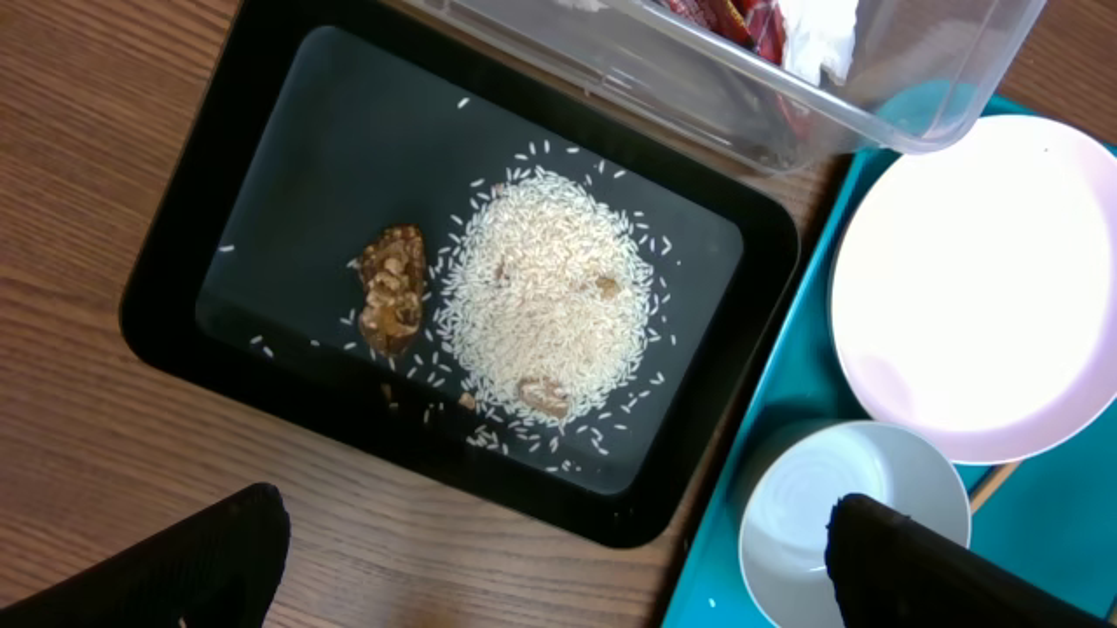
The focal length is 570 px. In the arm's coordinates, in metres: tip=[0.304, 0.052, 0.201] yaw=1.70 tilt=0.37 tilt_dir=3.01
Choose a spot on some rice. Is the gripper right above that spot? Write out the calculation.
Rice: pixel (545, 243)
Where the gripper would land: (519, 341)
Gap right in the picture ~ 0.013 m
Gap up in the picture ~ 0.051 m
Picture right, in the arm's axes = (cos(yaw), sin(yaw)) = (cos(1.70), sin(1.70)) = (-0.129, 0.992)
Picture up, in the arm's axes = (-sin(yaw), cos(yaw)) = (-0.992, -0.129)
Move = gap right * picture right + gap up * picture up = 0.013 * (-0.129, 0.992) + 0.051 * (-0.992, -0.129) = (-0.052, 0.006) m
Target = tip + move = (0.304, 0.052) + (-0.052, 0.006) = (0.252, 0.058) m
Distance to move = sqrt((-0.052)**2 + 0.006**2) = 0.052 m
Lined up (within 0.02 m)? 0.052 >= 0.02, so no
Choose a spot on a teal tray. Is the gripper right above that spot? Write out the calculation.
Teal tray: pixel (1044, 524)
Where the gripper would land: (519, 341)
Gap right in the picture ~ 0.319 m
Gap up in the picture ~ -0.114 m
Picture right, in the arm's axes = (cos(yaw), sin(yaw)) = (cos(1.70), sin(1.70)) = (-0.129, 0.992)
Picture up, in the arm's axes = (-sin(yaw), cos(yaw)) = (-0.992, -0.129)
Move = gap right * picture right + gap up * picture up = 0.319 * (-0.129, 0.992) + (-0.114) * (-0.992, -0.129) = (0.072, 0.331) m
Target = tip + move = (0.304, 0.052) + (0.072, 0.331) = (0.376, 0.383) m
Distance to move = sqrt(0.072**2 + 0.331**2) = 0.339 m
Lined up (within 0.02 m)? 0.339 >= 0.02, so no
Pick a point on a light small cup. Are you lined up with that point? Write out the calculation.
Light small cup: pixel (824, 461)
Where the gripper would land: (519, 341)
Gap right in the picture ~ 0.170 m
Gap up in the picture ~ -0.068 m
Picture right, in the arm's axes = (cos(yaw), sin(yaw)) = (cos(1.70), sin(1.70)) = (-0.129, 0.992)
Picture up, in the arm's axes = (-sin(yaw), cos(yaw)) = (-0.992, -0.129)
Move = gap right * picture right + gap up * picture up = 0.170 * (-0.129, 0.992) + (-0.068) * (-0.992, -0.129) = (0.046, 0.177) m
Target = tip + move = (0.304, 0.052) + (0.046, 0.177) = (0.350, 0.229) m
Distance to move = sqrt(0.046**2 + 0.177**2) = 0.183 m
Lined up (within 0.02 m)? 0.183 >= 0.02, so no
